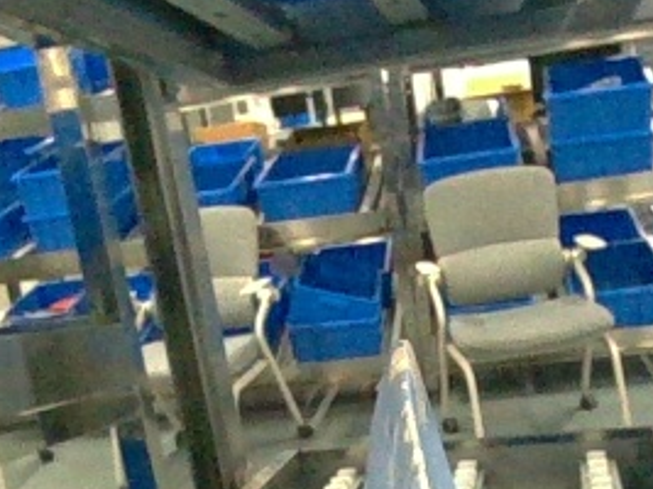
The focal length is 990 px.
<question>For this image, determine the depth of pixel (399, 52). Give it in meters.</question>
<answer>That's 1.065 m.</answer>
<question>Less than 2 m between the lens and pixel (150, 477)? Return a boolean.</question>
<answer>True</answer>
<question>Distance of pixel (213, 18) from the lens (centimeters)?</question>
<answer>About 91.1 cm from the camera.</answer>
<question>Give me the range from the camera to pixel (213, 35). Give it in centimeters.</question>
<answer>That's 103.2 cm.</answer>
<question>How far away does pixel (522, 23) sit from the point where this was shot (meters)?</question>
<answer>It's 1.036 m away.</answer>
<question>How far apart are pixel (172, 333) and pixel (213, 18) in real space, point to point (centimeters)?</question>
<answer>Straight line: 30.5 cm.</answer>
